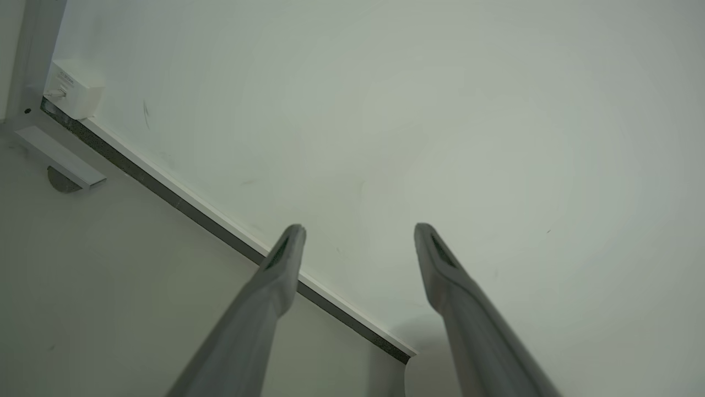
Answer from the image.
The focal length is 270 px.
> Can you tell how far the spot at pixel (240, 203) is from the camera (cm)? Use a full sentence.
In camera coordinates, the spot at pixel (240, 203) has a depth of 63.9 centimeters.
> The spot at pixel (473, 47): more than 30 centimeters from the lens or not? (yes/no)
yes
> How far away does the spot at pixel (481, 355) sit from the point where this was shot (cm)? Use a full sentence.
The depth of the spot at pixel (481, 355) is 5.6 centimeters.
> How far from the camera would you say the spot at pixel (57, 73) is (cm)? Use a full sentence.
Along the camera's viewing axis, the spot at pixel (57, 73) is 49.2 centimeters out.
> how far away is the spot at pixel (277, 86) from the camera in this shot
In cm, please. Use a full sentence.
The spot at pixel (277, 86) sits 51.5 centimeters from the camera.
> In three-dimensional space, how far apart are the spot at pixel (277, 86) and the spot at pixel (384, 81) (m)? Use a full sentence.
The actual distance between the spot at pixel (277, 86) and the spot at pixel (384, 81) is close to 0.203 meters.
